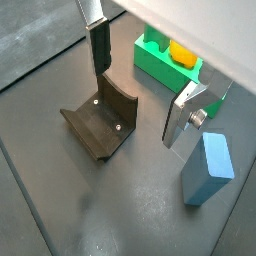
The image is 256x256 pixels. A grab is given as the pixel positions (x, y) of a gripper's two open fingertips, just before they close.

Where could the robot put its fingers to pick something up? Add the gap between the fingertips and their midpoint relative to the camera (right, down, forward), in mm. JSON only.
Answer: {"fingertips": [[194, 136], [221, 204]], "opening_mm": 83, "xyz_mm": [122, 44, 230]}

